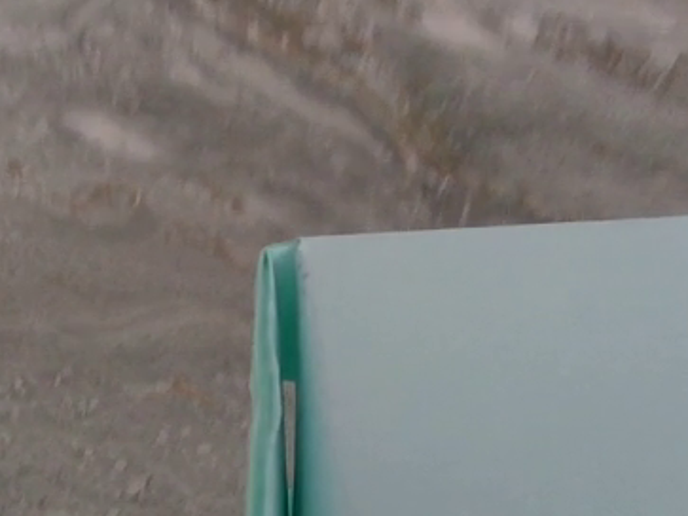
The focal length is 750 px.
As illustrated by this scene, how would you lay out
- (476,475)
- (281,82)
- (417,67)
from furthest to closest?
(417,67) → (281,82) → (476,475)

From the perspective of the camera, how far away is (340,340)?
63 mm

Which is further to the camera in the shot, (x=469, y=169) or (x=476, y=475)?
(x=469, y=169)

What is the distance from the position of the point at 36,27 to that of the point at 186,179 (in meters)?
0.079

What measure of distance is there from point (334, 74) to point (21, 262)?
14.0 centimetres

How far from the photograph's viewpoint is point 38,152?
0.795 ft

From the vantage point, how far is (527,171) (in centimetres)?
30.4

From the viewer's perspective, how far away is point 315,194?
0.881 ft

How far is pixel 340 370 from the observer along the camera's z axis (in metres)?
0.061

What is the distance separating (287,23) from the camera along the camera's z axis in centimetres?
30.0

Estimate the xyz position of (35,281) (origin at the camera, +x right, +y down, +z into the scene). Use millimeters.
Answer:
(-95, 7, 223)

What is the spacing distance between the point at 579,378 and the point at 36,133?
0.226 meters

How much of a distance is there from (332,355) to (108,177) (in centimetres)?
20.3

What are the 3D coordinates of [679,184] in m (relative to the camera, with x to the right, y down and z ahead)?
(0.141, -0.030, 0.328)

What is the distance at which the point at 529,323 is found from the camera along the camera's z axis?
0.065m

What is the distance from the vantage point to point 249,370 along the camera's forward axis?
0.760ft

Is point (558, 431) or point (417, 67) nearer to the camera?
point (558, 431)

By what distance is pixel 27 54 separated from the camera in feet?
0.846

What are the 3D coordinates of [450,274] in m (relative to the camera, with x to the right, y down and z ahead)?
(0.010, 0.002, 0.069)

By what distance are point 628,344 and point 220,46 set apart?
0.812 ft

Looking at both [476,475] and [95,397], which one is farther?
[95,397]

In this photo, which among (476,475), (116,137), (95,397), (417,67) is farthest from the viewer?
(417,67)

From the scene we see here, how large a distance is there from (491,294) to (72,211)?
0.649 ft
